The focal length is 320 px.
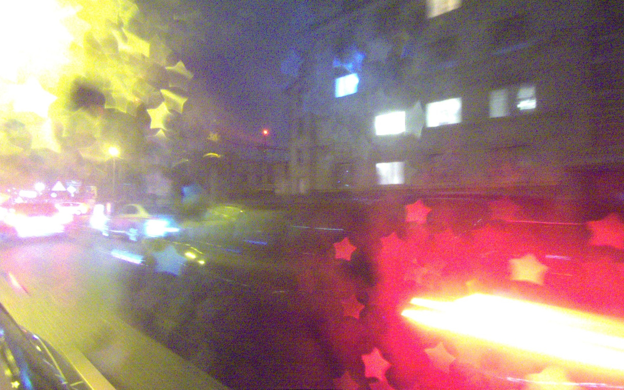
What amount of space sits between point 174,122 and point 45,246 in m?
18.3

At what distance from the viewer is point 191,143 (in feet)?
55.6

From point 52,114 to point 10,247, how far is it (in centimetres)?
1487

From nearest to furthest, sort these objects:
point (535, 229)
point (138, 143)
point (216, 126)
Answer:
1. point (535, 229)
2. point (216, 126)
3. point (138, 143)

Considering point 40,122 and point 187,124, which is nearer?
point 40,122

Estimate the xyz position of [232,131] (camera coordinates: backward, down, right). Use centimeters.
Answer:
(-1819, -340, -419)

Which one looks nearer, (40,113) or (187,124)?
(40,113)

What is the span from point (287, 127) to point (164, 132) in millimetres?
14807

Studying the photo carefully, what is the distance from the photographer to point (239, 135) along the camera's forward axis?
17.6m

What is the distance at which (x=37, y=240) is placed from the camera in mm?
11386

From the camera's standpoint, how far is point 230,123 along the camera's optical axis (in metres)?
17.2

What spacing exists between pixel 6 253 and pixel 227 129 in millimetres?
10247

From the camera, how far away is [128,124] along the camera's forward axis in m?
25.6

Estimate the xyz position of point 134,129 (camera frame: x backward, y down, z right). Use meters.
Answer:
(-26.00, -5.03, -13.89)

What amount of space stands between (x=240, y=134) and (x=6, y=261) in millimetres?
11578

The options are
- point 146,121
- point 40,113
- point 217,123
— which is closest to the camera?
point 217,123

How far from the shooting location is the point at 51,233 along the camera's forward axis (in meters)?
11.5

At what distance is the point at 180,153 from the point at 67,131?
35.1 metres

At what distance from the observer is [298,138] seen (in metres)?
33.5

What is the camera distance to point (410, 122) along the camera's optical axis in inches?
727

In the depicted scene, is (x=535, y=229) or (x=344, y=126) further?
(x=344, y=126)

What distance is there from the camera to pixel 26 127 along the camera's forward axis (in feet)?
80.6

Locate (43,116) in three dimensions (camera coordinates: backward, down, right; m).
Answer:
(-20.70, -4.83, -16.85)
